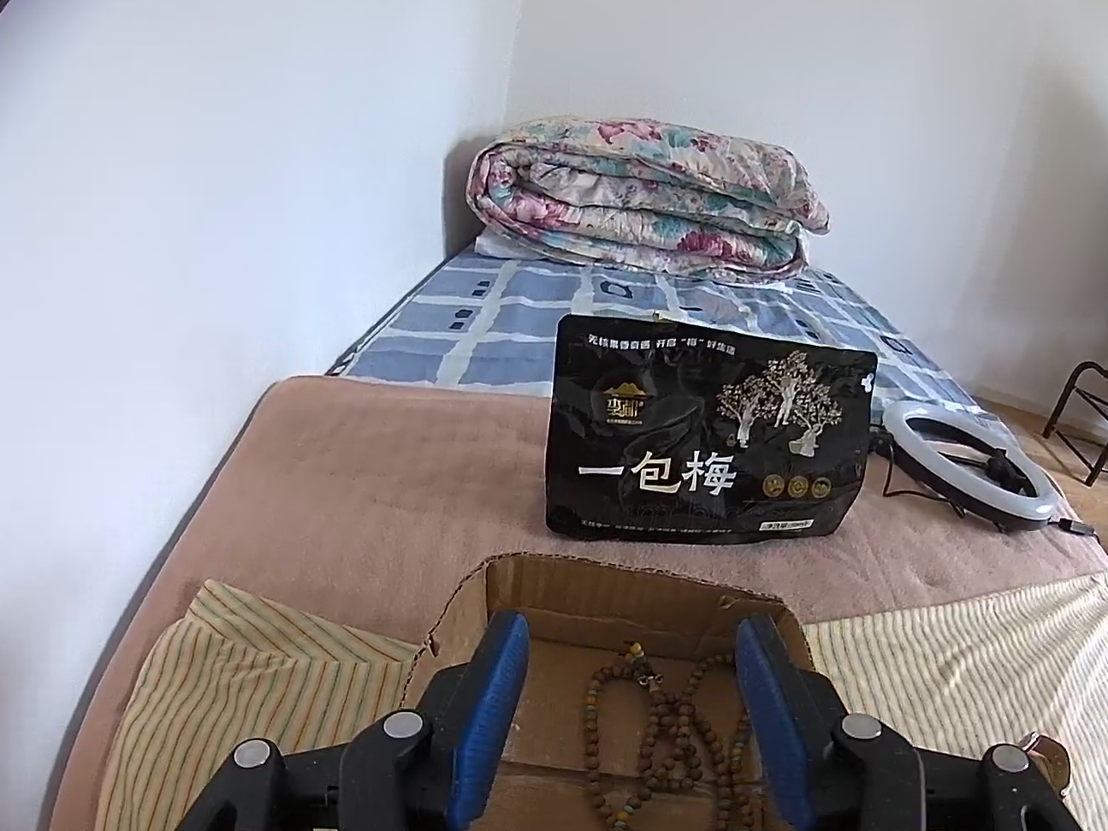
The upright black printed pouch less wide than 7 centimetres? no
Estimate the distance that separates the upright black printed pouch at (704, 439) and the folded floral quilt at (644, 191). Around 79.6 centimetres.
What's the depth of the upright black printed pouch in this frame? 35.9 centimetres from the camera.
